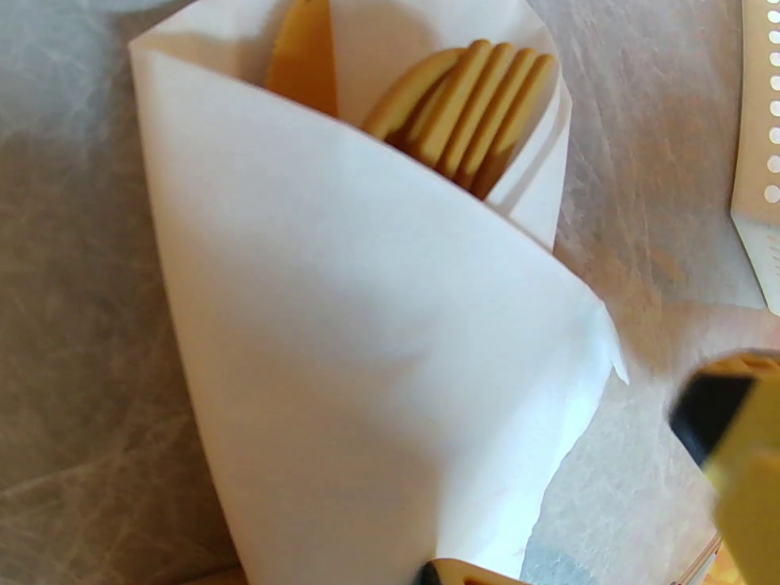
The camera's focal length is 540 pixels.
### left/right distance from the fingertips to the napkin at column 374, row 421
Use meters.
Maybe 0.011 meters right.

